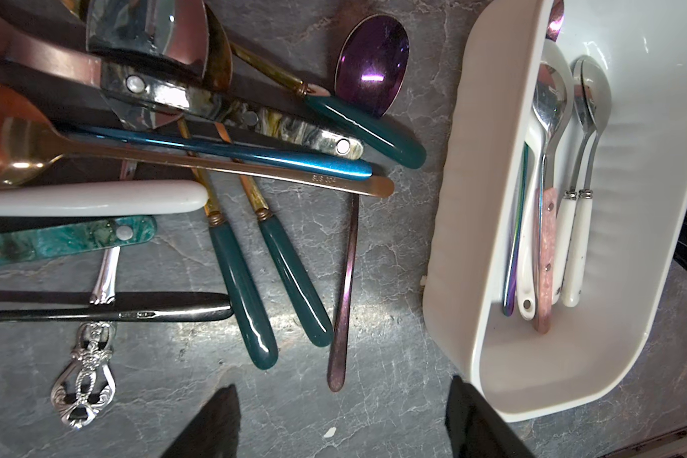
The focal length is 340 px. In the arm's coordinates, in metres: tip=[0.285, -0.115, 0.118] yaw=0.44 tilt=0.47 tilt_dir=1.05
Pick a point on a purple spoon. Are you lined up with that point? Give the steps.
Purple spoon: pixel (370, 58)
Spot straight below the gripper: (277, 275)
Error right in the image ≈ 0.046 m
Error up in the image ≈ 0.103 m
Image right, in the arm's axes = (cos(yaw), sin(yaw)) = (cos(0.44), sin(0.44)) = (0.905, 0.426)
Image up, in the arm's axes = (-sin(yaw), cos(yaw)) = (-0.426, 0.905)
Move = error right × image right + error up × image up = 0.046 × (0.905, 0.426) + 0.103 × (-0.426, 0.905) = (-0.002, 0.113) m
New position = tip + move = (0.285, -0.115) + (-0.002, 0.113) = (0.283, -0.002) m
Length of the move = √((-0.002)² + 0.113²) = 0.113 m
Lined up (within 0.02 m)? 0.113 ≥ 0.02, so no
